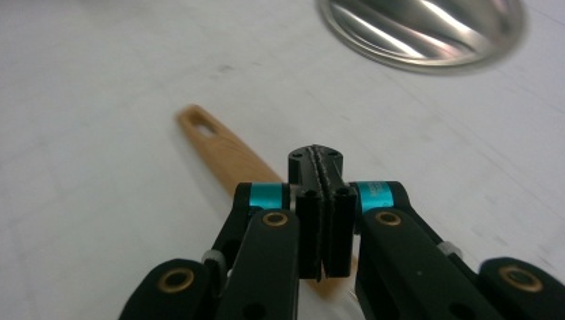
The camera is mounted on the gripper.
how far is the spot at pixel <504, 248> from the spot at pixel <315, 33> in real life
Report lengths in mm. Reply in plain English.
Roughly 166 millimeters.
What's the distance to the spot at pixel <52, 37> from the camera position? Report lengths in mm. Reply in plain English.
Maybe 212 millimeters.
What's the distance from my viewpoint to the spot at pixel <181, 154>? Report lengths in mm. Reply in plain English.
About 161 millimeters from the camera.
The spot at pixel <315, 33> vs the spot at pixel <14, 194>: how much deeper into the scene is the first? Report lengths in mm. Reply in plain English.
By about 54 millimeters.
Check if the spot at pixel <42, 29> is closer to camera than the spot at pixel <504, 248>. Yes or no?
no
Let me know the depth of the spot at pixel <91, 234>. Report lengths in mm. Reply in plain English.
Approximately 140 millimeters.
